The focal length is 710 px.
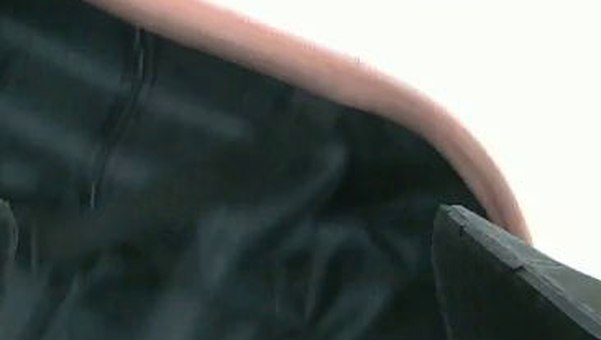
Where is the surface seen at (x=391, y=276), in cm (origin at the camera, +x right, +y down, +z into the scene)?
(4.4, 5.3, 36.2)

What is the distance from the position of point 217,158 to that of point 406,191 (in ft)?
0.292

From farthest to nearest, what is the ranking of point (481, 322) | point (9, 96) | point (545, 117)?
point (545, 117)
point (9, 96)
point (481, 322)

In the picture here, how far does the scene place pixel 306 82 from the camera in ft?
0.968

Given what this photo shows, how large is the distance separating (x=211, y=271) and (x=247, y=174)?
0.052m

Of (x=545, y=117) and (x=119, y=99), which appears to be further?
(x=545, y=117)

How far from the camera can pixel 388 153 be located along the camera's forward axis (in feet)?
1.060

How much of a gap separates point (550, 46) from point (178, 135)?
0.783 ft

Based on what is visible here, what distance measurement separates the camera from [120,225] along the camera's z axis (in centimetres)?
32.1

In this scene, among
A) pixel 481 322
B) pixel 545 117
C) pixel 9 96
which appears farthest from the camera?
pixel 545 117

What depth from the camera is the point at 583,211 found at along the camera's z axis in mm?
417

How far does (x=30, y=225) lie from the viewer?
13.20 inches

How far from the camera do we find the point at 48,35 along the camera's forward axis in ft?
1.099

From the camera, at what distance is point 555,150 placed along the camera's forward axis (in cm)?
42.3

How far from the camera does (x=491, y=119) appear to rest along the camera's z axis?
42.0 cm

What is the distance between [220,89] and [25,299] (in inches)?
5.56

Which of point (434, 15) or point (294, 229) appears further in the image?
point (434, 15)

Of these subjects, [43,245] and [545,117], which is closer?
[43,245]

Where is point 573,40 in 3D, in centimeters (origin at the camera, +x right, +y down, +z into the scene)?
(16.5, -7.9, 44.2)

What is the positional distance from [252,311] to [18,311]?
0.114 meters

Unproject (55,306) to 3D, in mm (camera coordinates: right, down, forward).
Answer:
(-121, 67, 344)

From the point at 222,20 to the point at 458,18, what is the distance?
0.195m

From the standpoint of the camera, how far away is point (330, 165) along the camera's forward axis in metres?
0.348
